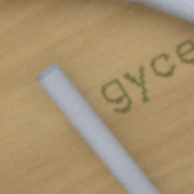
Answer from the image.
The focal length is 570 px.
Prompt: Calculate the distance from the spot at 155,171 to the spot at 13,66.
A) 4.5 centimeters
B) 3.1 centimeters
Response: A

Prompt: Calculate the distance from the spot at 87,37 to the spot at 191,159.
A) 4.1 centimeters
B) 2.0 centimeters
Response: A

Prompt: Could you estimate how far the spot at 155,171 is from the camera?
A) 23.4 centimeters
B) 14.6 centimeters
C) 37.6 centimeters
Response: B

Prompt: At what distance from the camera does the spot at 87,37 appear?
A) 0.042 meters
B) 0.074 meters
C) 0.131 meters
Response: C

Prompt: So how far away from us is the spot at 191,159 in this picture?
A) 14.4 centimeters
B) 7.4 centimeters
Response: A

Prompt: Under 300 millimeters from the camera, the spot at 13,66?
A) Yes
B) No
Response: A

